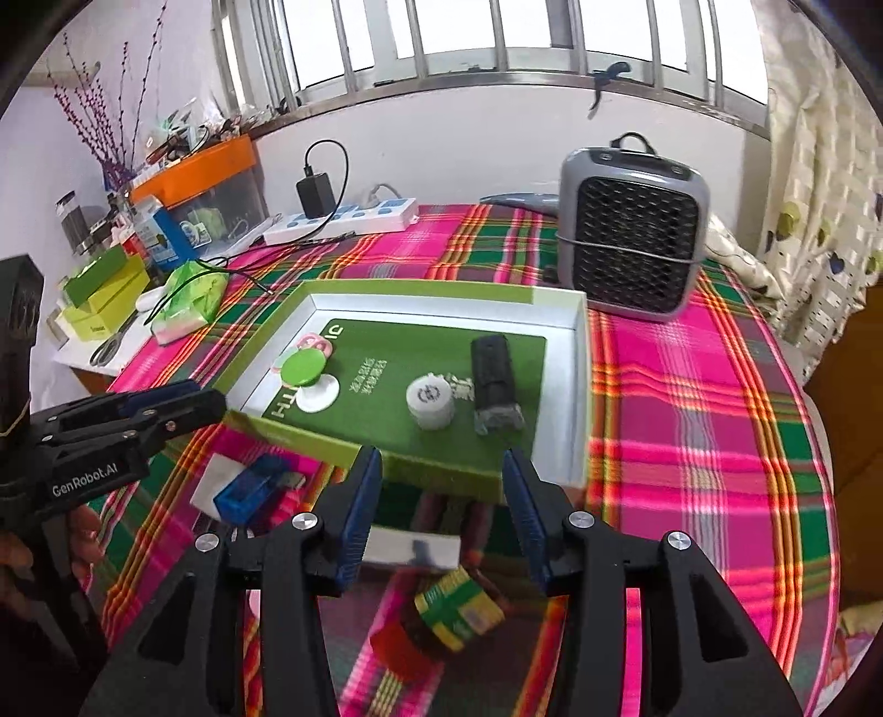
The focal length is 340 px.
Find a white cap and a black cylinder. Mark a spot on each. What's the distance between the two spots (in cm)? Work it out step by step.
White cap: at (432, 401), depth: about 19.1 cm
Black cylinder: at (493, 380), depth: about 19.1 cm
Gap in the image plane: about 3.7 cm
Depth gap = 19.1 - 19.1 = 0.0 cm
Distance = sqrt(gap in the image plane^2 + depth gap^2) = sqrt(3.7^2 + 0.0^2) = 3.7 cm
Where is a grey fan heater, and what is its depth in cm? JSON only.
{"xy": [634, 232], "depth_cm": 19.2}
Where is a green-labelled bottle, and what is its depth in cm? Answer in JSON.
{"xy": [457, 606], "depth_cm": 10.4}
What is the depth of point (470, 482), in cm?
14.9
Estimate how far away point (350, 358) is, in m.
0.252
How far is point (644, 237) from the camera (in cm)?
19.2
